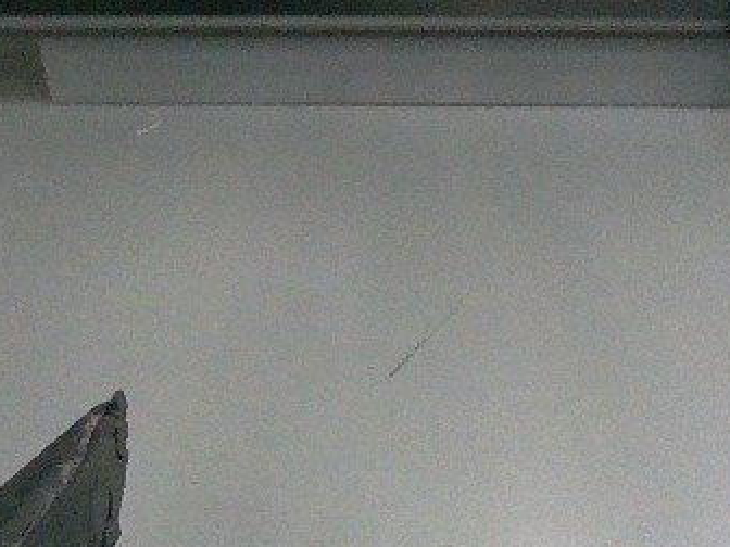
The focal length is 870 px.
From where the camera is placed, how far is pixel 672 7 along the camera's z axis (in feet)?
4.59

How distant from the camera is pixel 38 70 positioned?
1769 mm

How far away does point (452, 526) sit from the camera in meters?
0.80

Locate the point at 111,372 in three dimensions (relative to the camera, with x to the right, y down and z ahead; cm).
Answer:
(-28.1, 10.9, 98.7)

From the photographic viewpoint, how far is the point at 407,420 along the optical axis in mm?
912

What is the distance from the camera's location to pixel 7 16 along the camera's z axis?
4.835 feet

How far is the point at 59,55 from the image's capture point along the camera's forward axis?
155.5 centimetres

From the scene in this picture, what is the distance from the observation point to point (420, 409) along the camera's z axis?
0.93 meters

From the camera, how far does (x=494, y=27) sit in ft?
4.71

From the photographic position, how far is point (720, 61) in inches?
58.90
